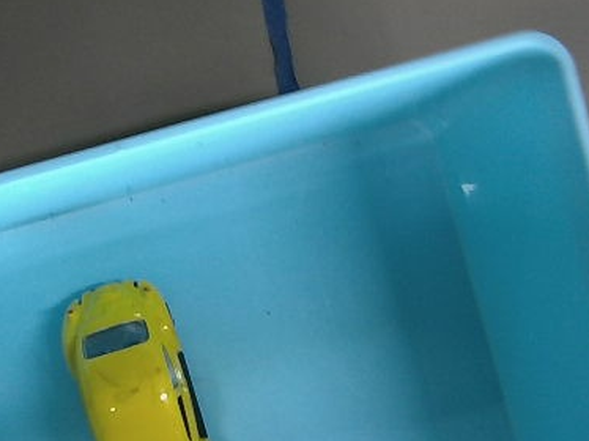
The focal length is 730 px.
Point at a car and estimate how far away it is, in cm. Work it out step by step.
Position in the image: (125, 356)
Edges: (90, 422), (195, 392)
Size in pixels = √((195 − 90)² + (422 − 392)²) = 109 px
Real size ≈ 4.3 cm
Distance from the camera = focal length × real size / size in pixels = 730 × 4.3 / 109 = 28.8 cm
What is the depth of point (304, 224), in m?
0.327
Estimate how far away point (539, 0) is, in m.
0.335
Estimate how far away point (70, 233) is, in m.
0.323
